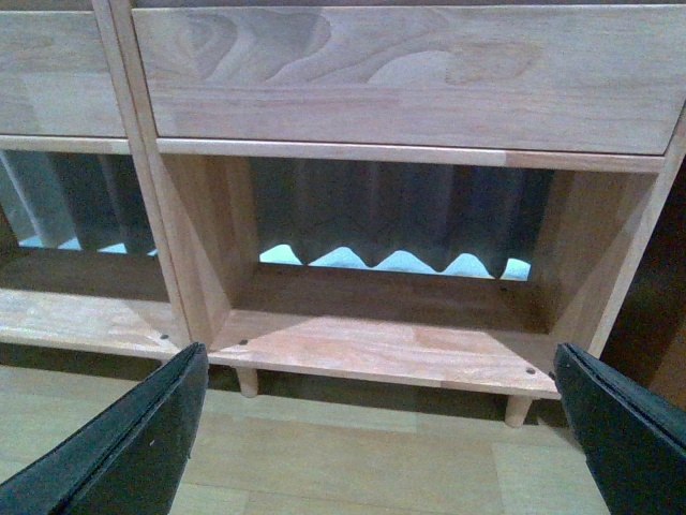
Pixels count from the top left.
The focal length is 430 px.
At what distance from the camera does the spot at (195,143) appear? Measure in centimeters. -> 48.3 cm, roughly.
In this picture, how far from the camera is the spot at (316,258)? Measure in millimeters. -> Somewhere near 924 mm.
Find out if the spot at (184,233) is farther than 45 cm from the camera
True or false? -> true
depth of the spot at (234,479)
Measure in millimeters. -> 668 mm.
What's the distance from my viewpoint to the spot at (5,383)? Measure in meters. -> Looks like 0.841 m.
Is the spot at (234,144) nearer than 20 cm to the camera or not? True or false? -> false
